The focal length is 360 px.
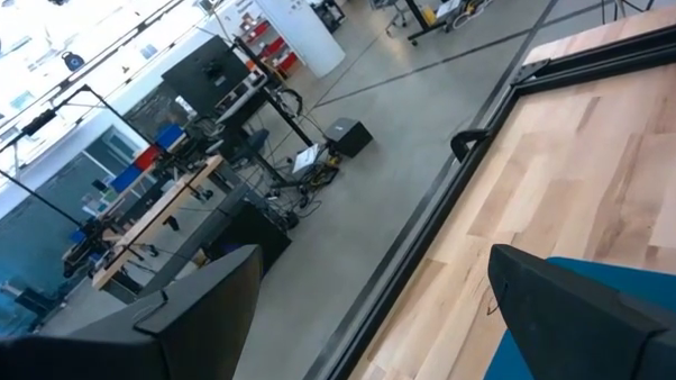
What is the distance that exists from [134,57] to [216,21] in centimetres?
114.9

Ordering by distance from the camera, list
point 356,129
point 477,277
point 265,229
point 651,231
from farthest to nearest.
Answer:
point 356,129
point 265,229
point 477,277
point 651,231

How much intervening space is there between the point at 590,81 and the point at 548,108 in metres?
0.08

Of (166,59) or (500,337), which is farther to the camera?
(166,59)

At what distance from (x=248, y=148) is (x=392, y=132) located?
1.35m

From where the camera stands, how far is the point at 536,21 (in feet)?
9.96

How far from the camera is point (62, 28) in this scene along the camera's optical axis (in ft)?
13.32

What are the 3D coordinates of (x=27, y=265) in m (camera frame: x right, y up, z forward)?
(-3.361, -0.821, 3.942)

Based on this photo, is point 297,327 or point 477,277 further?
point 297,327

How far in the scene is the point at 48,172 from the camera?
4.11 m

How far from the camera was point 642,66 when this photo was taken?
548 millimetres

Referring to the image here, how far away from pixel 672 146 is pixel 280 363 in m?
2.06

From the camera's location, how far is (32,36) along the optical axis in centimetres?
379.5

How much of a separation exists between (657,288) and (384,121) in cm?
336.4

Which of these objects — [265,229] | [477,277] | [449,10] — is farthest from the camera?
[449,10]

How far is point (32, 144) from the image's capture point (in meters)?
3.88

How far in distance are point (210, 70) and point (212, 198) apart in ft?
4.28

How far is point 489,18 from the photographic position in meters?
3.75

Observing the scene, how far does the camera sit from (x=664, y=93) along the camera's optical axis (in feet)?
1.61

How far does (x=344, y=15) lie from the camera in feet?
19.49

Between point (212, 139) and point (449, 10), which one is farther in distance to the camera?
point (449, 10)

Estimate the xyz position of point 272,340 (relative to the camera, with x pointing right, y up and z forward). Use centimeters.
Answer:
(-40.9, -93.5, 225.8)

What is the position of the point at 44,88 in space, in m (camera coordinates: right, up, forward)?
(-3.206, 1.110, 3.997)
